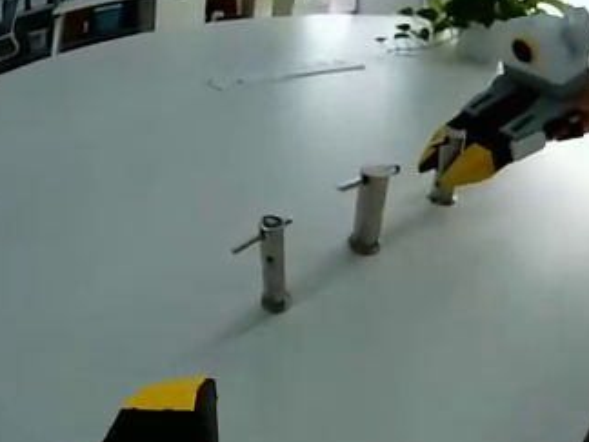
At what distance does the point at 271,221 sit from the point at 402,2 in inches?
75.53

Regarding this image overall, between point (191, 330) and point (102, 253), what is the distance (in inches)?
4.18

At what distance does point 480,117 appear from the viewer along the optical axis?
0.297 metres

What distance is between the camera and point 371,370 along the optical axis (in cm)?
20.1

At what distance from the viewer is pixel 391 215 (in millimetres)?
315

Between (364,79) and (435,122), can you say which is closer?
(435,122)

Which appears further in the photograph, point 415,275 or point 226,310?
point 415,275

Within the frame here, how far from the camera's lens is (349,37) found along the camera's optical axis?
0.932 metres

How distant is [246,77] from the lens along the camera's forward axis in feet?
1.950

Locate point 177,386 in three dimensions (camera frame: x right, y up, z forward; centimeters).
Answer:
(-3.6, -4.5, 10.0)

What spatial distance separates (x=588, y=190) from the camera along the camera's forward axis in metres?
0.366

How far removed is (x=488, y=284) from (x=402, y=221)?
90mm

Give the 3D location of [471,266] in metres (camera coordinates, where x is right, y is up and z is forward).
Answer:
(0.131, -0.035, 0.266)

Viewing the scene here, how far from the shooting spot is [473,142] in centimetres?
29.8

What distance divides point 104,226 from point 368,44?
78.4 centimetres

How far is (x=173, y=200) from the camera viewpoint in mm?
326

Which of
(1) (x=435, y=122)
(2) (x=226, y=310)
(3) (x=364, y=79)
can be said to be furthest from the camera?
(3) (x=364, y=79)

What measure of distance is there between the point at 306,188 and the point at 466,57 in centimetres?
78.8

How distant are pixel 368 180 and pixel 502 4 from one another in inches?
31.37

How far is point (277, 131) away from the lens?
17.09 inches

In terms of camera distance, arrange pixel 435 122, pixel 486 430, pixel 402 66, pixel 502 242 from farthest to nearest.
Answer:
pixel 402 66, pixel 435 122, pixel 502 242, pixel 486 430

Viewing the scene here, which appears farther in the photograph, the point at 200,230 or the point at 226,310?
the point at 200,230

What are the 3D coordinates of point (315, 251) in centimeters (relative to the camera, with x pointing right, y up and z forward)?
(1.5, -2.2, 27.9)
